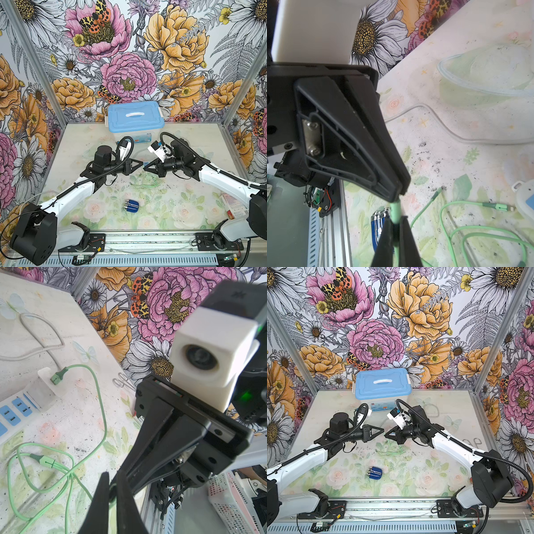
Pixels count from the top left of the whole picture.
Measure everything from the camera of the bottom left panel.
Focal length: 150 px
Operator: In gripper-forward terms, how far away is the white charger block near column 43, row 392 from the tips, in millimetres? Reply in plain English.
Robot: The forward distance from the fingertips along the gripper's pointing direction to the white charger block near column 43, row 392 is 174 millimetres.
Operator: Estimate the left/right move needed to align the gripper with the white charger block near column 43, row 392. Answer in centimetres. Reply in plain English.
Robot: The lateral shift required before the jaws line up with the white charger block near column 43, row 392 is 12.3 centimetres to the left.
